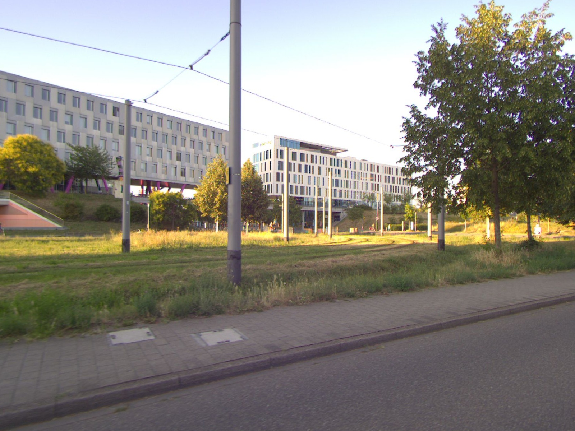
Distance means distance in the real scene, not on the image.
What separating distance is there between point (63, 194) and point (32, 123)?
2055 cm

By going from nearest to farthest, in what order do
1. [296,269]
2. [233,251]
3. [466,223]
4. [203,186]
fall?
1. [233,251]
2. [296,269]
3. [203,186]
4. [466,223]

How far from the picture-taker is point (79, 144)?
6143 centimetres

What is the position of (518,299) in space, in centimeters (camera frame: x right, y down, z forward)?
(440, 155, 691)

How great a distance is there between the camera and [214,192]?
45.4 metres

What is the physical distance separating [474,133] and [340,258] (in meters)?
5.42

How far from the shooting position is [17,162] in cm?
4884

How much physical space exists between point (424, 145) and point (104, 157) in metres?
63.7

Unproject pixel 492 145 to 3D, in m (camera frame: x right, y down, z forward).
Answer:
(5.99, -1.97, 10.59)

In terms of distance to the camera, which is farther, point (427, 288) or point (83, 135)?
point (83, 135)

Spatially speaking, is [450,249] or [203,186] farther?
[203,186]

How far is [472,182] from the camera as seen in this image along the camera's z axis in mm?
13350

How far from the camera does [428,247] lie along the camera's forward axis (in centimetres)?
1781

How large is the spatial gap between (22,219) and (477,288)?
2325 inches

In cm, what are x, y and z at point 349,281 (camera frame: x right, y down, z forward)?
(133, 138, 770)

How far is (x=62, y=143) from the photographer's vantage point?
69.3 metres

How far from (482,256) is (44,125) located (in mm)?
78779

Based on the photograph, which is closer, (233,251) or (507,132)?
(233,251)

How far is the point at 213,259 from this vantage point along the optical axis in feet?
34.1

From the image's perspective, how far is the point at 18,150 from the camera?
49.6 meters

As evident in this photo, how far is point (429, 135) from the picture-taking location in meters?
12.3

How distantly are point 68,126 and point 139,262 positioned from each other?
7519 centimetres

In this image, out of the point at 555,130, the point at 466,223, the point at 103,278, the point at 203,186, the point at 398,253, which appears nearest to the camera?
the point at 103,278
